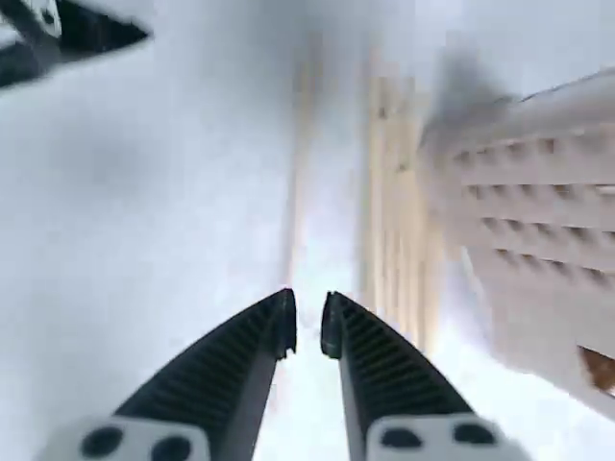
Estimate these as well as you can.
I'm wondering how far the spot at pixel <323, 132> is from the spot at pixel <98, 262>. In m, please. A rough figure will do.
0.12 m

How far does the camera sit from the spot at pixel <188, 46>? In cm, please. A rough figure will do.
20 cm

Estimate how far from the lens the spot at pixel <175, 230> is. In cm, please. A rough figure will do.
21 cm

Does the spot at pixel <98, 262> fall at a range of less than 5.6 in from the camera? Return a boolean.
false

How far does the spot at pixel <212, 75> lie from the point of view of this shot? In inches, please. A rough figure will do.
8 in

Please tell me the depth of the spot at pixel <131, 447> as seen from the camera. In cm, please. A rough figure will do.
7 cm

